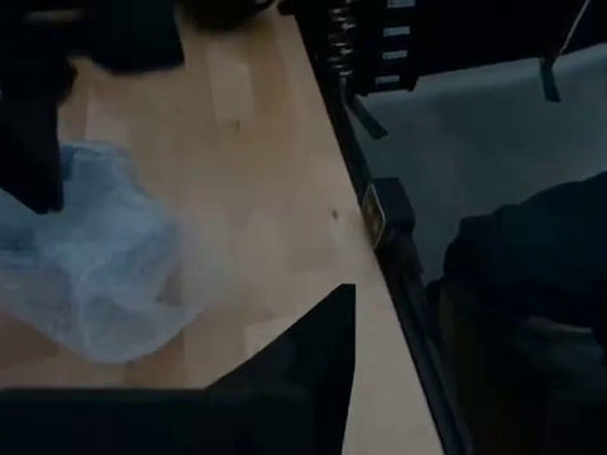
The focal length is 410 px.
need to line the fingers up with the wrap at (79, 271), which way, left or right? left
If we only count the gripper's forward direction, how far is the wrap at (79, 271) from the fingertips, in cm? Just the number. 11.3
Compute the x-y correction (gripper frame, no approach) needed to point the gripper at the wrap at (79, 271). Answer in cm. left by 17.0, down by 4.5
